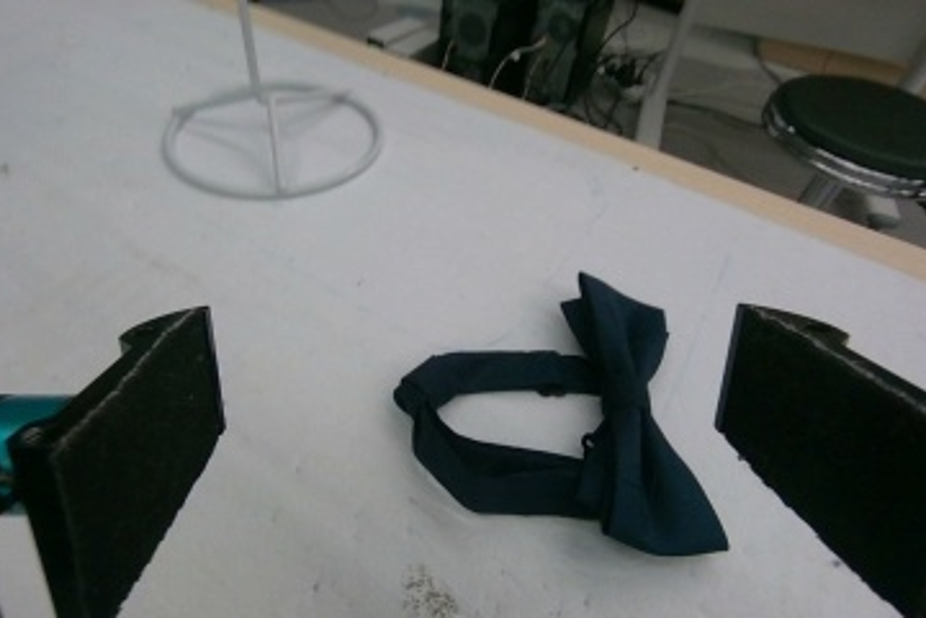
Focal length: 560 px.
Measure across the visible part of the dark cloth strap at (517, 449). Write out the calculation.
True size ≈ 8.5 cm
Edges: (432, 474), (650, 412)
Apparent size = √((650 − 432)² + (474 − 412)²) = 227 px
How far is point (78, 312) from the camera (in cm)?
25.3
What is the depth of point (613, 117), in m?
1.744
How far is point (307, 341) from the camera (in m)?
0.250
